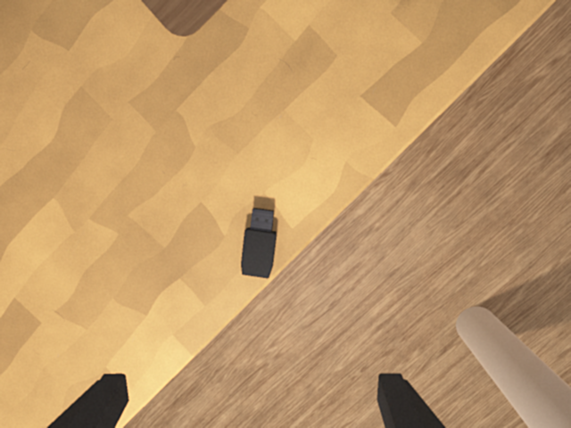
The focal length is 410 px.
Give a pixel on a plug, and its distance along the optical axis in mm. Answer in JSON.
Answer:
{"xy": [259, 244], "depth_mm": 225}

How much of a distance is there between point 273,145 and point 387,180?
0.734 meters

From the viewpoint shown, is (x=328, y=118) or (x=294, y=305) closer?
(x=328, y=118)

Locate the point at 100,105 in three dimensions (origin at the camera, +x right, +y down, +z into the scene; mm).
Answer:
(-104, -61, 230)

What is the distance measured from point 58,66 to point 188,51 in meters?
0.076

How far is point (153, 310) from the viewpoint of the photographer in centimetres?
24.5

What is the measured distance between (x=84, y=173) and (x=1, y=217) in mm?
61

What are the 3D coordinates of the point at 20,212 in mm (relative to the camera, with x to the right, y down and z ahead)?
(-159, -1, 244)

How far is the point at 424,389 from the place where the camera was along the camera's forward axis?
0.982 meters

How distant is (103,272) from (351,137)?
166 mm

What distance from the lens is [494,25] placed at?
0.206 metres

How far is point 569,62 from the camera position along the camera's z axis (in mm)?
850

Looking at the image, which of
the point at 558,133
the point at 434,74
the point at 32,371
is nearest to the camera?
the point at 434,74

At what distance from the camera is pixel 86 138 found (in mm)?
234

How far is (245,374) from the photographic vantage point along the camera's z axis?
3.343ft

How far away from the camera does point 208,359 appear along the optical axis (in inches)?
40.25

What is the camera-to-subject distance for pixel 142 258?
0.241 m

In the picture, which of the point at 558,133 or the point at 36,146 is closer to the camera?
the point at 36,146
